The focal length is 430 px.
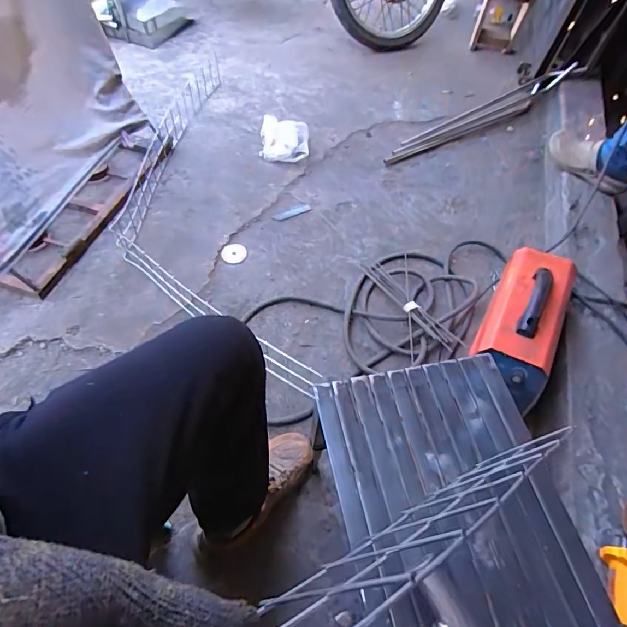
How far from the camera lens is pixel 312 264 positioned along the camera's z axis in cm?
119.0

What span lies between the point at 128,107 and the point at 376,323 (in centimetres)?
96.6

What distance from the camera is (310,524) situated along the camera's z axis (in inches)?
33.12

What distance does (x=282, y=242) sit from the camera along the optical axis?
1211 mm

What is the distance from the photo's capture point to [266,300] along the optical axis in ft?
3.589

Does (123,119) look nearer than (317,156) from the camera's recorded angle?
Yes

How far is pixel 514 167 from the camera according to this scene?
1.483m

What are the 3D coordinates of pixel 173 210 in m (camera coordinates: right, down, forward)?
(-0.419, -0.307, 1.281)

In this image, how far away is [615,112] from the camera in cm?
155.4

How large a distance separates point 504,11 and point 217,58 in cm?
133.9

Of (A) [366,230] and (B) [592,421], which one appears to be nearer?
(B) [592,421]

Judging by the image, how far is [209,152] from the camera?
1.409m

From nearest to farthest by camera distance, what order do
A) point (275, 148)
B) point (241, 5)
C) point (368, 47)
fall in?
point (275, 148) → point (368, 47) → point (241, 5)

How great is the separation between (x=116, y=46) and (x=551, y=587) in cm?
228.3

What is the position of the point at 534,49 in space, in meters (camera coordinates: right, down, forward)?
(0.950, -1.131, 1.859)

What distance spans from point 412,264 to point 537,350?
0.450 metres

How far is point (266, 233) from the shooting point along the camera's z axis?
125.0 centimetres

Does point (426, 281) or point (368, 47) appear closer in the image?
point (426, 281)

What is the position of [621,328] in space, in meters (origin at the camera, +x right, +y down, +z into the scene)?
(0.716, 0.035, 1.000)

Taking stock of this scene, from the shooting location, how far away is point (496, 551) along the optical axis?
460mm

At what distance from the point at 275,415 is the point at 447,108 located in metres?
1.362

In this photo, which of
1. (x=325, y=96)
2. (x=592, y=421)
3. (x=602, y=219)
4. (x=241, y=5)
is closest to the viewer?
(x=592, y=421)

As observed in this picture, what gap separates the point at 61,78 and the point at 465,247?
121.3 cm
